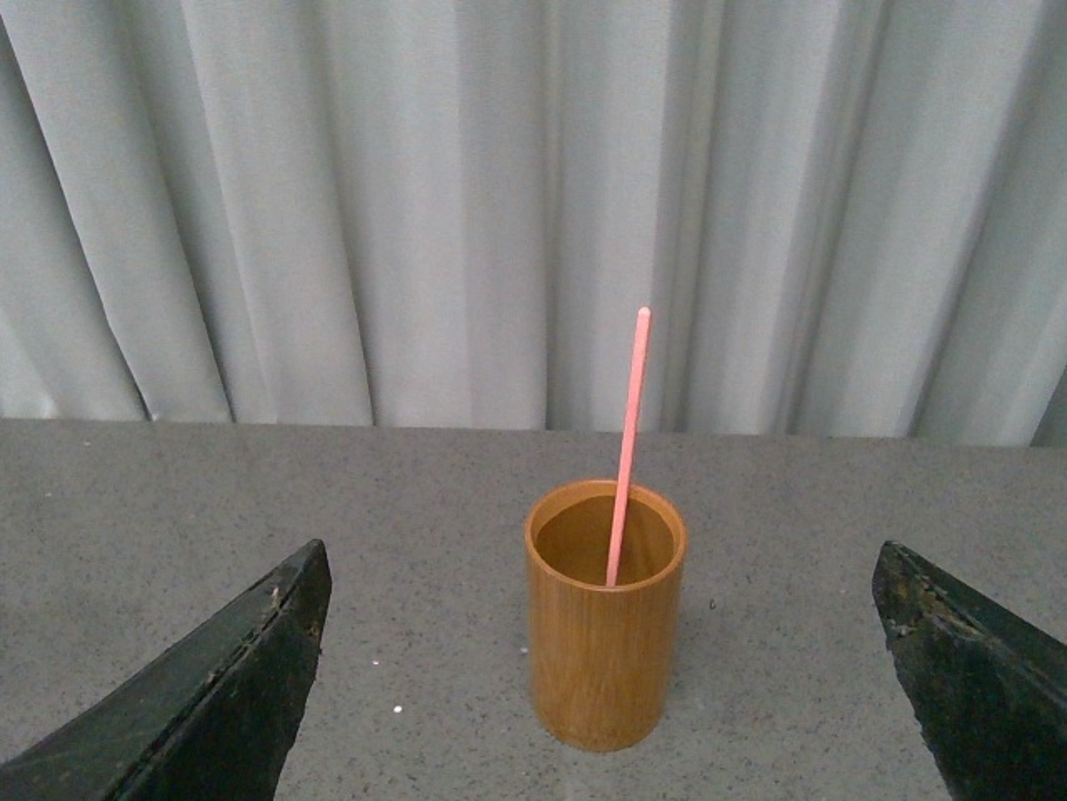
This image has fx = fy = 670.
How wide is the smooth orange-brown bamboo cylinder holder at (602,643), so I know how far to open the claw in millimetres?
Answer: 73 mm
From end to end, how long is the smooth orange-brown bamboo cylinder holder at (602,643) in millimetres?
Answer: 148 mm
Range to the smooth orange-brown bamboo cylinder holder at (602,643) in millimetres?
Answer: 317 mm
